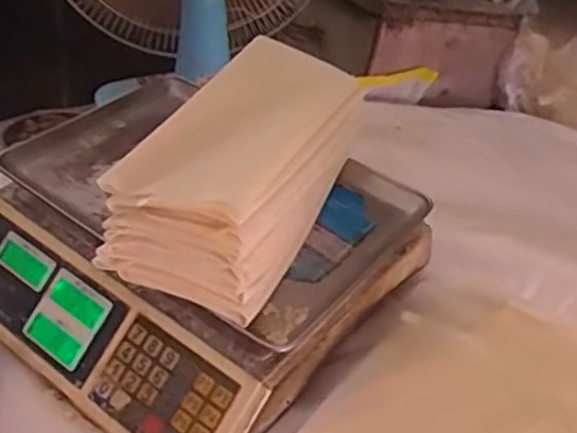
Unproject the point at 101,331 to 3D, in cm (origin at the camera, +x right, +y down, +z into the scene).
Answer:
(-14.8, 9.1, 55.0)

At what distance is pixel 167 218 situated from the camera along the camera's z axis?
48.8 cm

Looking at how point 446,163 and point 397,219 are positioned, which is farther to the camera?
point 446,163

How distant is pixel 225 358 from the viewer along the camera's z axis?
514 millimetres

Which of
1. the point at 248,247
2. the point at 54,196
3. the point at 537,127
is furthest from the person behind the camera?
the point at 537,127

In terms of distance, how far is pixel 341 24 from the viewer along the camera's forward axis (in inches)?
41.94

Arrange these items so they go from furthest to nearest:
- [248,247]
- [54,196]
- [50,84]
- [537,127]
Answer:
1. [50,84]
2. [537,127]
3. [54,196]
4. [248,247]

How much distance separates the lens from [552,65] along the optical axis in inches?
40.59

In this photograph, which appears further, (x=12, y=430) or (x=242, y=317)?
(x=12, y=430)

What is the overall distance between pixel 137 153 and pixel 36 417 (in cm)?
22.3

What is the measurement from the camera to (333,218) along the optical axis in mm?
610

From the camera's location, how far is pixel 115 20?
91.1cm

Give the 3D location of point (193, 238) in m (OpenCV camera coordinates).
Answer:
(-0.066, 0.015, 0.485)

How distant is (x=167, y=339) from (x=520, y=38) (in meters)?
0.78

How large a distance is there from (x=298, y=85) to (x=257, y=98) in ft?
0.15

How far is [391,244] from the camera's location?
59.9 centimetres

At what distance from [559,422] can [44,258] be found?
437 mm

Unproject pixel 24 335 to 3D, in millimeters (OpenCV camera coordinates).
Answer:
(-217, 98, 571)

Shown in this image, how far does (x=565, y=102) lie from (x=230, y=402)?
2.435 feet

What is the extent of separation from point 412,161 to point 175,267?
1.340 feet

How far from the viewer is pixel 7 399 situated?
56.0 centimetres

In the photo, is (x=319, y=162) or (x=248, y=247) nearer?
(x=248, y=247)

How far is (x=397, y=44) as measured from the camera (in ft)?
3.21
